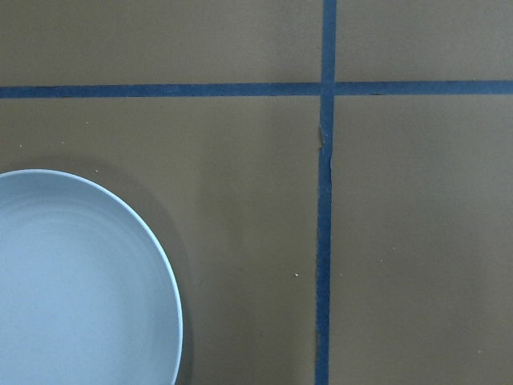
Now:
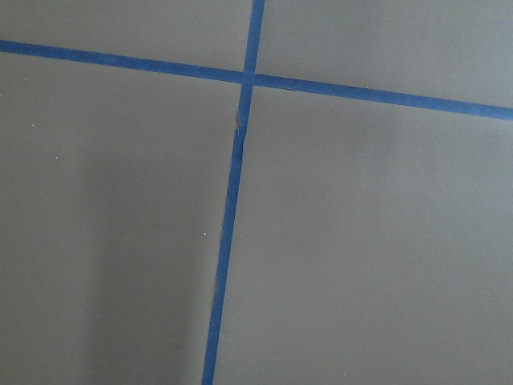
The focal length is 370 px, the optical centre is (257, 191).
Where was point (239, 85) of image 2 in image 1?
[318, 97]
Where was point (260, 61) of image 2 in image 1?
[338, 67]
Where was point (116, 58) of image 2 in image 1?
[179, 88]
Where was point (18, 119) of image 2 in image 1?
[81, 166]
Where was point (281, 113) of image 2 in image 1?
[372, 122]
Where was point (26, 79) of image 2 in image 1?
[88, 124]
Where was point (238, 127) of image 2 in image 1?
[322, 145]
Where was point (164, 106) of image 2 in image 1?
[236, 132]
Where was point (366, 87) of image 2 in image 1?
[472, 79]
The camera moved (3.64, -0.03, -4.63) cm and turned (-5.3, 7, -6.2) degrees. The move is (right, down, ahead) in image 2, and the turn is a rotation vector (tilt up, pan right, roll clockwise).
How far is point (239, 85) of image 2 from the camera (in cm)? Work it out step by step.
Same point in image 1: (318, 97)
Lens distortion: small
With the camera's turn undone = (318, 97) rotated by (5.3, -7, 6.2) degrees = (285, 66)
Disparity in x = 285 - 239 = 46 px
Pixels from centre = 285 - 257 = 28 px
Depth = (focal length * move right - pixels from centre * move ahead) / disparity = (370 * 3.64 - 28 * (-4.63)) / 46 = (1346.8 - (-129.64)) / 46 = 1476.44 / 46 = 32.1 cm
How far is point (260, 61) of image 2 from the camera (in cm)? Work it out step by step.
Same point in image 1: (338, 67)
Lens distortion: small
With the camera's turn undone = (338, 67) rotated by (5.3, -7, 6.2) degrees = (309, 38)
Disparity in x = 309 - 260 = 49 px
Pixels from centre = 309 - 257 = 52 px
Depth = (focal length * move right - pixels from centre * move ahead) / disparity = (370 * 3.64 - 52 * (-4.63)) / 49 = (1346.8 - (-240.76)) / 49 = 1587.56 / 49 = 32.4 cm
